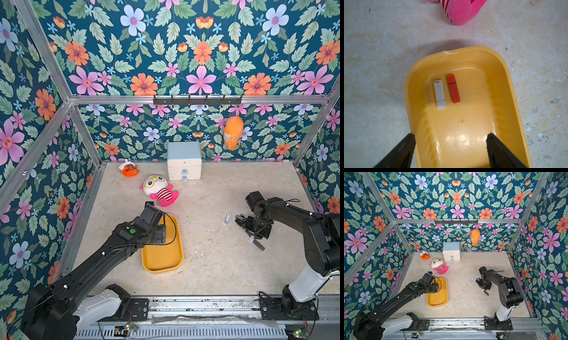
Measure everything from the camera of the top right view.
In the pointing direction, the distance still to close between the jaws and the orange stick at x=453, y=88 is 11 cm.
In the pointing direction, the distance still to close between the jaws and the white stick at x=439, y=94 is 10 cm.
